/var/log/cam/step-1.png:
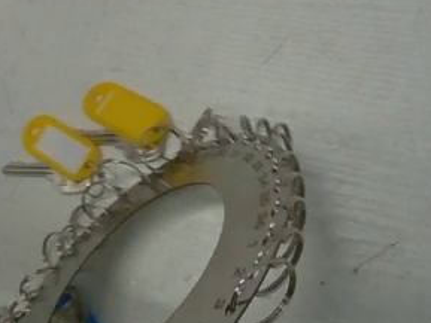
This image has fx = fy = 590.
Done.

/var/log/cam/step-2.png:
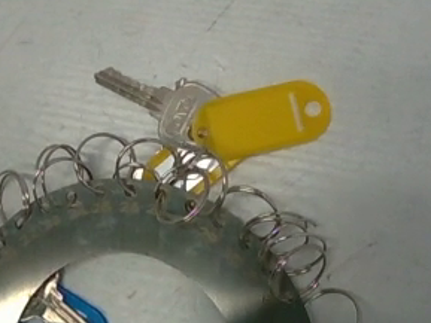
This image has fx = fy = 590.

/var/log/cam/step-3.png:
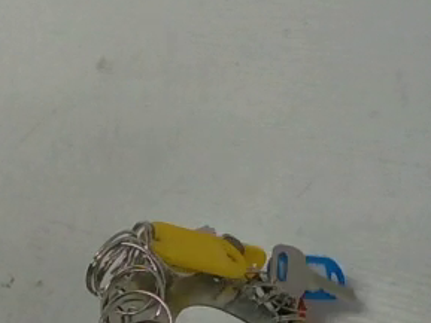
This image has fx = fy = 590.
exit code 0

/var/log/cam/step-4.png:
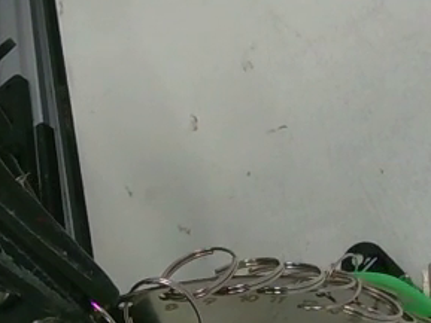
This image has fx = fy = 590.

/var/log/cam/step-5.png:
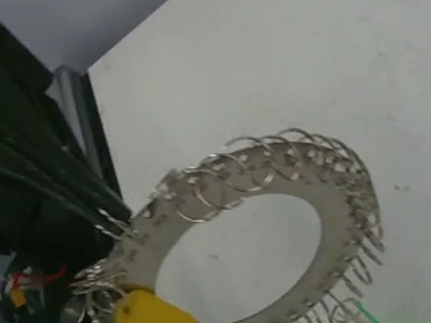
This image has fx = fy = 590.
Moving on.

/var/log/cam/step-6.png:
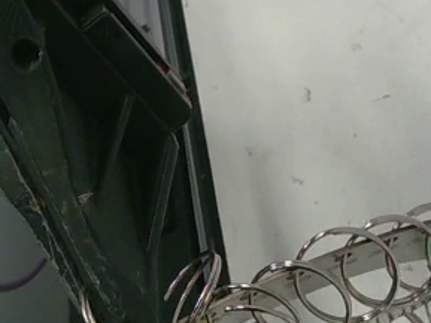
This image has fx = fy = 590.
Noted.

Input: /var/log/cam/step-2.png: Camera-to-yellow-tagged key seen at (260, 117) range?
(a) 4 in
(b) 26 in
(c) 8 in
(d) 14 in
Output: c
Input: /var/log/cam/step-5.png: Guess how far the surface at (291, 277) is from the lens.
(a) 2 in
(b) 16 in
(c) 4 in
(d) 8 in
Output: b
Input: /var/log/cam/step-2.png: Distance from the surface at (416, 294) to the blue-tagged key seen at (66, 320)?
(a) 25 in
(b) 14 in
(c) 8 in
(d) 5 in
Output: d
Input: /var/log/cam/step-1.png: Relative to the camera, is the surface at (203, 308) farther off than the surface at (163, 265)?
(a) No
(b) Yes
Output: a
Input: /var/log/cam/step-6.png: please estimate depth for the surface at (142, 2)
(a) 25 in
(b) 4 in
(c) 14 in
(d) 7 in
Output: a
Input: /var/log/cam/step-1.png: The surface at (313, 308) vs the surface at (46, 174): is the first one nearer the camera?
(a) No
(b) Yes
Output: b
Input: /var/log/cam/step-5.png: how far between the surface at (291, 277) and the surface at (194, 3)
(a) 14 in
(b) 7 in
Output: a
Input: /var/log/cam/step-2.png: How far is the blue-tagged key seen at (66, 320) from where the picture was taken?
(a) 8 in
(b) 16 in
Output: a
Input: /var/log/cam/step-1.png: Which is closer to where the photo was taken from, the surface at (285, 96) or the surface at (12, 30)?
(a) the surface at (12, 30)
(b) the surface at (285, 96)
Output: b
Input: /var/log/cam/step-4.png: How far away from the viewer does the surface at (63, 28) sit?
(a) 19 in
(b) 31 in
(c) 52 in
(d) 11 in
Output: a
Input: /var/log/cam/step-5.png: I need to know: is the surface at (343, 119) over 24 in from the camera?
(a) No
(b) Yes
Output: a
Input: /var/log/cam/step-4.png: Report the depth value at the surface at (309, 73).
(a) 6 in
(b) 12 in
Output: b
